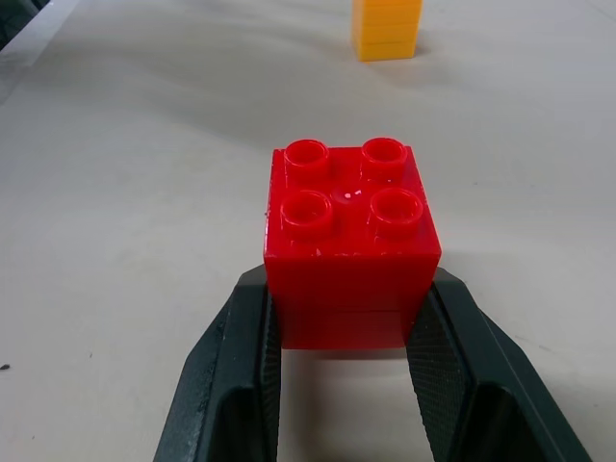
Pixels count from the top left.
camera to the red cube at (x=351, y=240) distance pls 2.7in
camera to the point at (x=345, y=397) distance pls 3.6in
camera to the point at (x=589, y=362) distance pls 3.9in
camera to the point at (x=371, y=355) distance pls 3.9in
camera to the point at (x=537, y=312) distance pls 4.3in
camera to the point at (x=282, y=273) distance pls 2.8in
